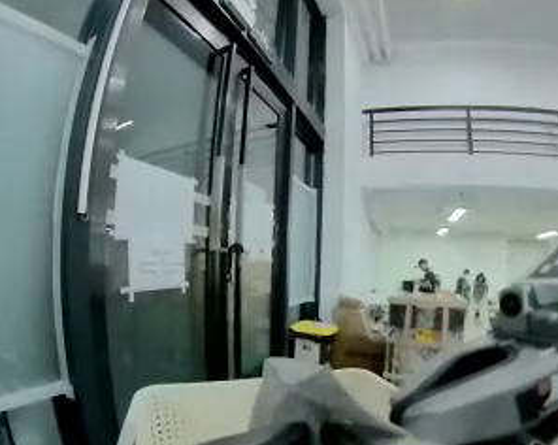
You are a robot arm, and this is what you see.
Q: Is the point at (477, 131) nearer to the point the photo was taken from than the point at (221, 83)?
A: No.
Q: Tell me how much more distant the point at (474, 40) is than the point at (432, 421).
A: About 12.2 ft.
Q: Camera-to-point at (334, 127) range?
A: About 11.0 ft.
